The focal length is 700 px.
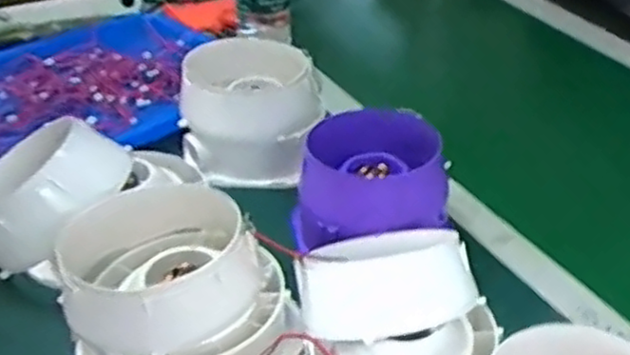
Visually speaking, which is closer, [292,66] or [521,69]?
[292,66]

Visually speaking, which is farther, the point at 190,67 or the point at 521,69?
the point at 521,69

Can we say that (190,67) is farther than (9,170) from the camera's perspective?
Yes

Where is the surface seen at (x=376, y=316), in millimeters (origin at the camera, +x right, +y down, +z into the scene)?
(46, 100, 503)

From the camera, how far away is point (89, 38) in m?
0.945

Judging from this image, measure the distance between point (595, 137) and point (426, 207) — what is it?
0.469m

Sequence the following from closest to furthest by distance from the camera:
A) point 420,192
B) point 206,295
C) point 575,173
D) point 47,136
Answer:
point 206,295
point 420,192
point 47,136
point 575,173

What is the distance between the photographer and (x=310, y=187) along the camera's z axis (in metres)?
0.598

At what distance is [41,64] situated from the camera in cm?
89.0

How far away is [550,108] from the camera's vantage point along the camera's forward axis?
967 millimetres

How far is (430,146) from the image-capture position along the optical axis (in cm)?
61.7

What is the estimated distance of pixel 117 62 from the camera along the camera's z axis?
912 millimetres

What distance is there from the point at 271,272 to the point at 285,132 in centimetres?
18.9

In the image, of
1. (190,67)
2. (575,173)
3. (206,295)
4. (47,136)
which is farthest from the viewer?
(575,173)

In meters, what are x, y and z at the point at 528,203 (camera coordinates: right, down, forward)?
(0.309, 0.036, 0.972)

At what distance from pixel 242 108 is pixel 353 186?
156 mm

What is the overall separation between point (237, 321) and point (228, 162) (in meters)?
0.239

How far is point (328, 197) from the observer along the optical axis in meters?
0.590

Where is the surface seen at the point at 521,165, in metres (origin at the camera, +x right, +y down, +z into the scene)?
(0.302, -0.019, 0.986)

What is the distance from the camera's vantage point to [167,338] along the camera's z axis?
18.66 inches

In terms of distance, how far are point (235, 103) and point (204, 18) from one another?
358mm

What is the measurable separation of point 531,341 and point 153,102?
54.6 centimetres

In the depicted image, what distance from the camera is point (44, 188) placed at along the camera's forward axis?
22.39 inches
